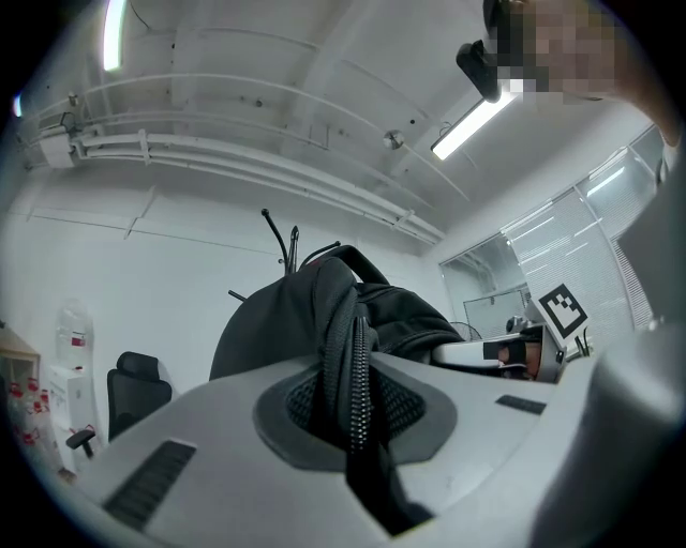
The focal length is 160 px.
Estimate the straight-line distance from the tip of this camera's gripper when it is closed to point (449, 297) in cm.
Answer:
261.7

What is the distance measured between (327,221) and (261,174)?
0.945 metres

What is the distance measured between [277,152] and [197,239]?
155.0 cm

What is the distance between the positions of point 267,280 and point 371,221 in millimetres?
1762

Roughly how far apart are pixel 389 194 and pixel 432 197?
89.7cm

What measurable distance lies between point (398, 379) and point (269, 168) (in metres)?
1.696

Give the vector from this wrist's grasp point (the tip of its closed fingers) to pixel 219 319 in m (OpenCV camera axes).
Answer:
(-0.977, 0.313, 0.928)

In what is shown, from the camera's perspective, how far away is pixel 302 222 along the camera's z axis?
1.807 metres

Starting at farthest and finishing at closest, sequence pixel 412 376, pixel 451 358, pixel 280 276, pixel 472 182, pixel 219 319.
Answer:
pixel 472 182
pixel 280 276
pixel 219 319
pixel 451 358
pixel 412 376

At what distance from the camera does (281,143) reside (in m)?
1.789

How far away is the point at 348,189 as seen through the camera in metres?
1.501

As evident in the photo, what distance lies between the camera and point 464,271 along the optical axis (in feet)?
6.859

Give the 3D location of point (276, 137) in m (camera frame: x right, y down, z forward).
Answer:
(-0.927, -1.817, 1.703)

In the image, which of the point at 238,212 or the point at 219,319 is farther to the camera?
the point at 238,212

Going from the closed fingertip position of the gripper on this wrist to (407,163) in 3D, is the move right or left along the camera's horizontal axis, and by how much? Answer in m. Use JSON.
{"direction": "right", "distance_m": 0.884}

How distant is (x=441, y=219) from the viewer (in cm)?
242.1

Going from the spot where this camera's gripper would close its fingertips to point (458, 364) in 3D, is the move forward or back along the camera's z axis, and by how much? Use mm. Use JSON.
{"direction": "forward", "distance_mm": 39}

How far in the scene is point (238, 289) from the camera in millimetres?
1201

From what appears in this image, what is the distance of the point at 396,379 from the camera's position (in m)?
0.065

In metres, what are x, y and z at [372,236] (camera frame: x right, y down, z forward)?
(0.398, -0.527, 2.292)

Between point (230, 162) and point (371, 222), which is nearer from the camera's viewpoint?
point (230, 162)

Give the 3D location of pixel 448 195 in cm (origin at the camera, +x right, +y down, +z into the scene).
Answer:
(174.8, -130.3, 231.0)

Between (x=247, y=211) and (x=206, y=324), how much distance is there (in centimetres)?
117.5

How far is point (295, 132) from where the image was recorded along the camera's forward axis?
5.409ft

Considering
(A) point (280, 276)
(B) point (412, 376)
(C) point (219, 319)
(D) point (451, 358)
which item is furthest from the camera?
(A) point (280, 276)

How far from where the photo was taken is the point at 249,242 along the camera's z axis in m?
1.400

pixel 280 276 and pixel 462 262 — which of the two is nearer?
pixel 280 276
